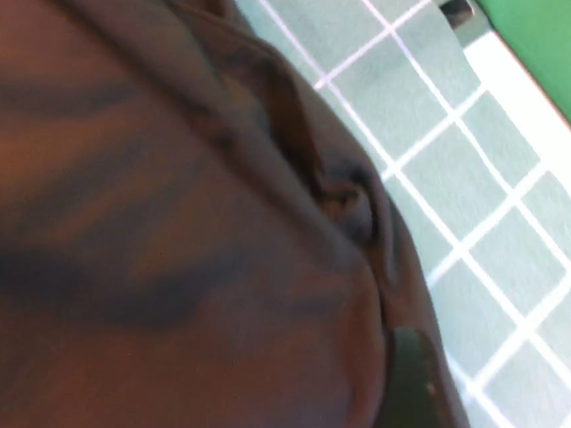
Question: what is distance of the shirt at pixel (113, 231) to the camera
Answer: Approx. 240 millimeters

Question: Determine whether the point at (51, 210) or the point at (273, 16) is closer to the camera.
Answer: The point at (51, 210)

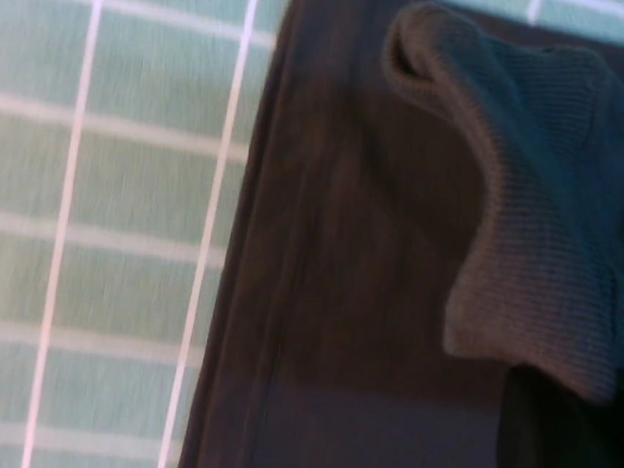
Question: what is distance of the ribbed sleeve cuff at pixel (523, 274) to the camera
Answer: Approx. 109 millimeters

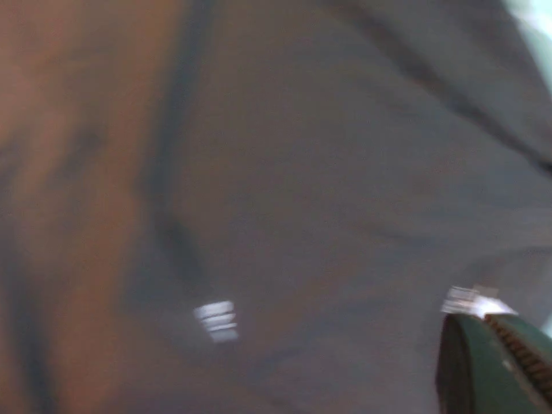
Question: what is distance of the white neck label at pixel (470, 300) to the camera
Answer: Approx. 337 millimeters

